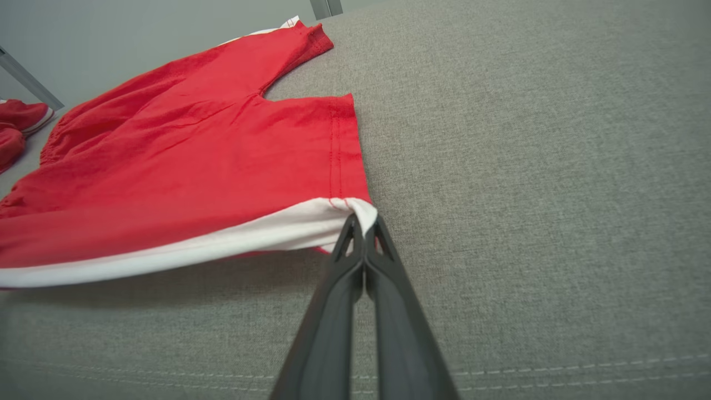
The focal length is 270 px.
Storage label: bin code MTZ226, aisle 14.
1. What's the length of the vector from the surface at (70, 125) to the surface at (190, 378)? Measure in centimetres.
28.7 centimetres
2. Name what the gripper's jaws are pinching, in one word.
Fabric
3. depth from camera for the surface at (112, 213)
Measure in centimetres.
18.3 centimetres
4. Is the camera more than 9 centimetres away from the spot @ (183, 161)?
yes
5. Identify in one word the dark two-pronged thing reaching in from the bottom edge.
Gripper
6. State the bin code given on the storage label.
Bin code MTZ226
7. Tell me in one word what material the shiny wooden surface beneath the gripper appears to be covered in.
Cloth, not wood
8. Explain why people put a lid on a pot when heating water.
A lid traps heat so the water boils faster.
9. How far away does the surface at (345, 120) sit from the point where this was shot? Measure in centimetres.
19.5 centimetres
